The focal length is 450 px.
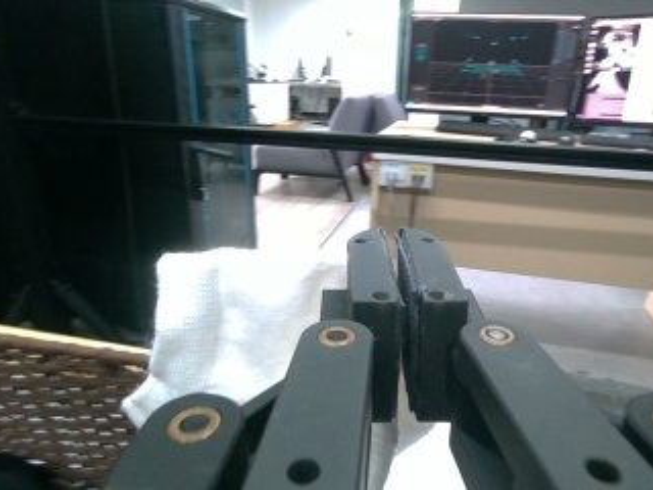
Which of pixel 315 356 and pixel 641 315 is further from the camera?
pixel 641 315

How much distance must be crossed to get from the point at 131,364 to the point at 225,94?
159.2 centimetres

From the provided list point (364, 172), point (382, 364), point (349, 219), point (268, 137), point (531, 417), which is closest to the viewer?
point (531, 417)

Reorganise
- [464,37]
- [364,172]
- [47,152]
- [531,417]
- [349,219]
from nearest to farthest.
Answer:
[531,417], [47,152], [464,37], [349,219], [364,172]

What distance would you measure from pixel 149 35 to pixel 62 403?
1267 mm

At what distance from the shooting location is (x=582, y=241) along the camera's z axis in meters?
1.358

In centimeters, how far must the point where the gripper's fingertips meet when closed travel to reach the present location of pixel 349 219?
293.3

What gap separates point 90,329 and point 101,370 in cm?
151.8

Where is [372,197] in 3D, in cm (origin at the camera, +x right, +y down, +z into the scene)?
(15.7, -16.1, 148.6)

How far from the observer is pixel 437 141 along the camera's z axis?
40.54 inches

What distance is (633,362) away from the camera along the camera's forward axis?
152.9 cm

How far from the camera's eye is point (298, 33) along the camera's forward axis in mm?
4519

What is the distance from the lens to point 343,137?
1065 mm

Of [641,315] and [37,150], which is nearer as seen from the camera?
[37,150]

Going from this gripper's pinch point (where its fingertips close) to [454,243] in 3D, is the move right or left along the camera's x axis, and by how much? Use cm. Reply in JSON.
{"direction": "right", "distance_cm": 41.2}

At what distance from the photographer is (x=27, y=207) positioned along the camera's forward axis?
1.411m

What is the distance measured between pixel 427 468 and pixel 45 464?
26.4 centimetres

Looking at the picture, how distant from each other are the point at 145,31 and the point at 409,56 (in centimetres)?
97.9

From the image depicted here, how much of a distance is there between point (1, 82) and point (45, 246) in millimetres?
499

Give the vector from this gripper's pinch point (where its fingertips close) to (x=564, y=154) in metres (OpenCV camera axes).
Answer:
(0.520, -0.211, 0.850)

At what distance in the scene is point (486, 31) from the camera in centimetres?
163.3

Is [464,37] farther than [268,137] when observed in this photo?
Yes

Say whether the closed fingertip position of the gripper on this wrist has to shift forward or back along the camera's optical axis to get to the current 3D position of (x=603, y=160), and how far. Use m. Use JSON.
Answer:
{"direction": "forward", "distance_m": 0.833}

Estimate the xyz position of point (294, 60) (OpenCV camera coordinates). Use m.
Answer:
(-0.318, -1.918, 4.626)

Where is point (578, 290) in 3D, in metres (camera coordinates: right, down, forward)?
(1.202, 0.219, 2.029)

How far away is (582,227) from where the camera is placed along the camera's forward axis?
134.3 centimetres

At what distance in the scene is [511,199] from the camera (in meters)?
1.365
